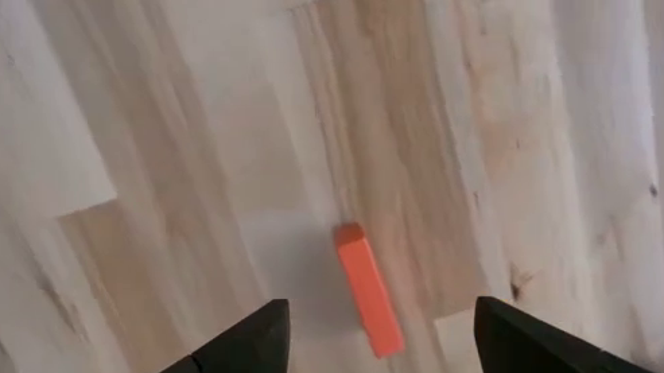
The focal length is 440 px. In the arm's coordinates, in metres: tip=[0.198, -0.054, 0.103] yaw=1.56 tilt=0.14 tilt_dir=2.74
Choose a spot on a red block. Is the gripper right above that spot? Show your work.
Red block: at (367, 290)
Where the gripper would land: (360, 234)
Gap right in the image ≈ 0.003 m
Gap up in the image ≈ -0.026 m
Image right, in the arm's axes = (cos(yaw), sin(yaw)) = (cos(1.56), sin(1.56)) = (0.011, 1.000)
Image up, in the arm's axes = (-sin(yaw), cos(yaw)) = (-1.000, 0.011)
Move = gap right × image right + gap up × image up = 0.003 × (0.011, 1.000) + (-0.026) × (-1.000, 0.011) = (0.026, 0.003) m
Target = tip + move = (0.198, -0.054) + (0.026, 0.003) = (0.224, -0.051) m
Length of the move = √(0.026² + 0.003²) = 0.026 m
Lined up (within 0.02 m)? 0.026 ≥ 0.02, so no
